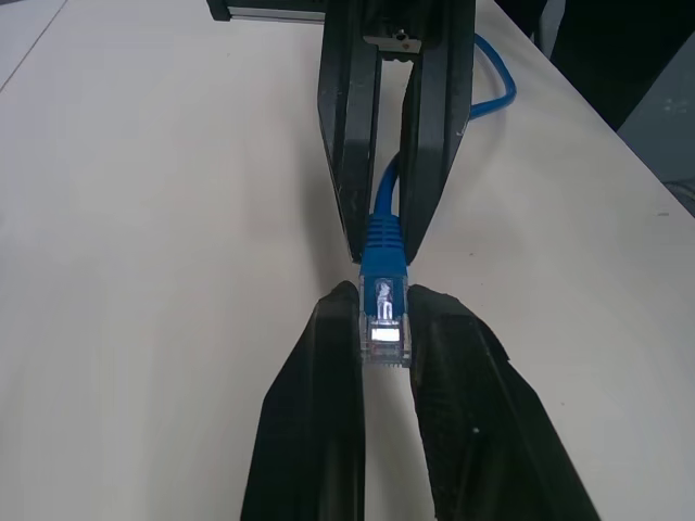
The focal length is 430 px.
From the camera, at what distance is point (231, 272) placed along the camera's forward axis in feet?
0.62

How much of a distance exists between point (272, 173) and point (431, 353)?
173 millimetres

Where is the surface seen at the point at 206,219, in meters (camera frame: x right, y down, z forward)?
(-0.070, -0.022, 0.212)

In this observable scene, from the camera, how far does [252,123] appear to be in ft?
0.84

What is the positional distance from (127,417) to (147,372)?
17 mm

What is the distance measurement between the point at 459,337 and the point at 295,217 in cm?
14.3

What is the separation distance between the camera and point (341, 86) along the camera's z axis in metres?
0.10

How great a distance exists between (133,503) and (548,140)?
0.774 ft

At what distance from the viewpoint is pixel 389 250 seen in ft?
0.34

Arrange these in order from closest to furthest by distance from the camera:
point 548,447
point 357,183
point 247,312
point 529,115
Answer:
point 548,447, point 357,183, point 247,312, point 529,115

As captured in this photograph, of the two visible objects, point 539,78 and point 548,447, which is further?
point 539,78

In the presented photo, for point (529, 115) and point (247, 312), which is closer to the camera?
point (247, 312)

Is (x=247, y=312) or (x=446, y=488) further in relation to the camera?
(x=247, y=312)

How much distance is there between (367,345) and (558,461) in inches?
1.62

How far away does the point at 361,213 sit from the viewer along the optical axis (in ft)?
0.34

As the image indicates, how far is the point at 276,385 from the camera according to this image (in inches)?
2.67

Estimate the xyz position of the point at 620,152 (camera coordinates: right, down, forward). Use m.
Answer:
(0.134, -0.055, 0.208)

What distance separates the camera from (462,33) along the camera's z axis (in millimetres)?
107

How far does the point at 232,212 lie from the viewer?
0.698ft

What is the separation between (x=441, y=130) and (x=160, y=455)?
138 millimetres

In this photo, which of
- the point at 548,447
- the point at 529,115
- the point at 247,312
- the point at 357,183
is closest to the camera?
the point at 548,447

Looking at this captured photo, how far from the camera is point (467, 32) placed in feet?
0.35

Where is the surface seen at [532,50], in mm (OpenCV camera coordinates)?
(117, -135, 267)
